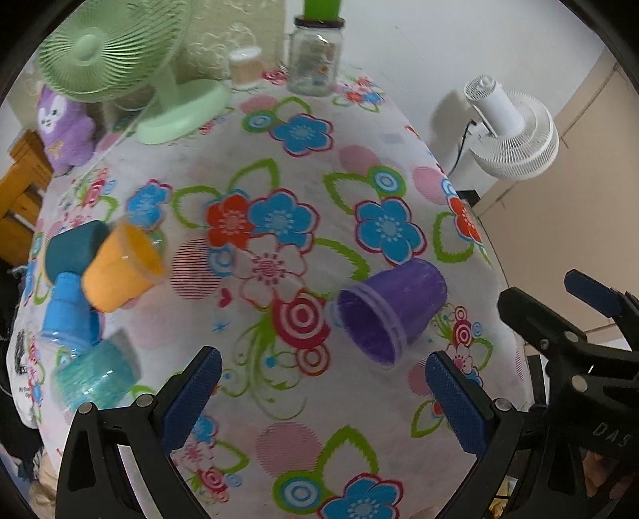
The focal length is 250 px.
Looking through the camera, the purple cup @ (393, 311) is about 14.5 cm away.
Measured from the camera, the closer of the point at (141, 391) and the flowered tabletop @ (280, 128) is the point at (141, 391).
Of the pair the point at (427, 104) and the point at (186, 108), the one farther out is the point at (427, 104).
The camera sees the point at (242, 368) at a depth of 19.5 cm.
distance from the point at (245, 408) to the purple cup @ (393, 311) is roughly 15.0 cm
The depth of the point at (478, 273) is 24.5 cm.
